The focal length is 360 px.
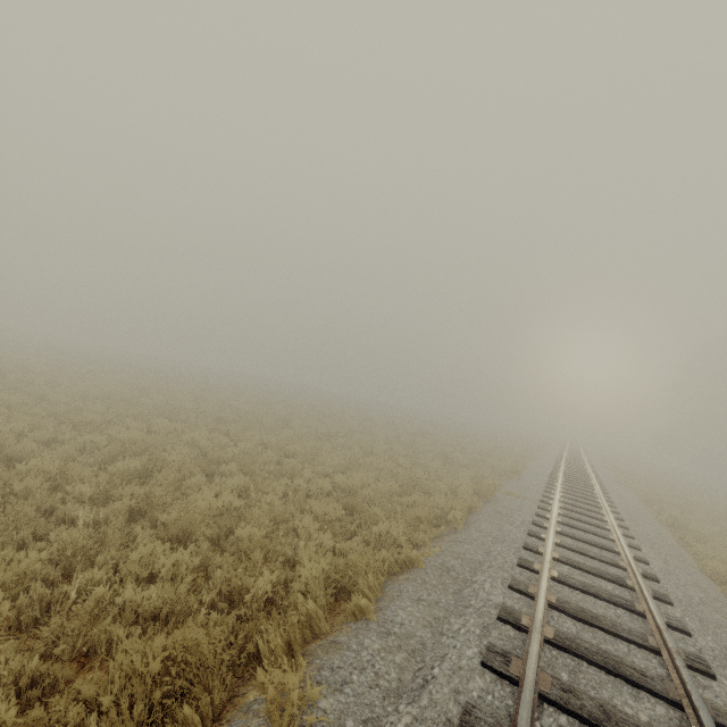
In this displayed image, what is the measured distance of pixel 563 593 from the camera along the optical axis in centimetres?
607

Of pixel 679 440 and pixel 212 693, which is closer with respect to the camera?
pixel 212 693

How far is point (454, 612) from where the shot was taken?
507cm

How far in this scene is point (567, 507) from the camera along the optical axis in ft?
40.0

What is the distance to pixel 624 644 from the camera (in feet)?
16.3

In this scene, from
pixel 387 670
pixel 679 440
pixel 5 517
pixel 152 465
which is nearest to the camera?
pixel 387 670

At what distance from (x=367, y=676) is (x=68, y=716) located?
256 centimetres

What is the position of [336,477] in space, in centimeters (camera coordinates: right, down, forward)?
(-79, 338, 1075)

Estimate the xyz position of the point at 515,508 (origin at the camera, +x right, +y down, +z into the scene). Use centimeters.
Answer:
(477, 455, 1143)

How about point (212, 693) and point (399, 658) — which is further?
point (399, 658)

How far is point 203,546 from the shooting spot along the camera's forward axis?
5648 mm

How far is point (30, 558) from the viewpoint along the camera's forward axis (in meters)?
4.38

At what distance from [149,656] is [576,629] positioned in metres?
5.32

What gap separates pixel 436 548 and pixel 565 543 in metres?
3.61

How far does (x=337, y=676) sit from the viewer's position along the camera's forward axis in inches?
142

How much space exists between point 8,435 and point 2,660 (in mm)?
7636

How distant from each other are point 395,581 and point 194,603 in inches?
118

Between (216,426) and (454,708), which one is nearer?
(454,708)

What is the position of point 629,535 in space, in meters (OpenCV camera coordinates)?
(7.55, 4.87, 10.30)

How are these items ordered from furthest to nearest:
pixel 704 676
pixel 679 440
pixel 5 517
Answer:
pixel 679 440
pixel 5 517
pixel 704 676

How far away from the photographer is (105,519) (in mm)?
6156

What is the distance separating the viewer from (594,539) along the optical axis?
948 cm
